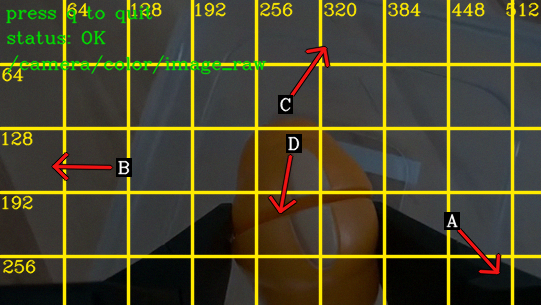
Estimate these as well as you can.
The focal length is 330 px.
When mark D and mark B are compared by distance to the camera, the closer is mark D.
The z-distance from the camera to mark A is 6.0 centimeters.
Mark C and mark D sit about 12.5 centimeters from each other.
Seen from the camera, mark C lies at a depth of 18.0 centimeters.
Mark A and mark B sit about 21.3 centimeters from each other.
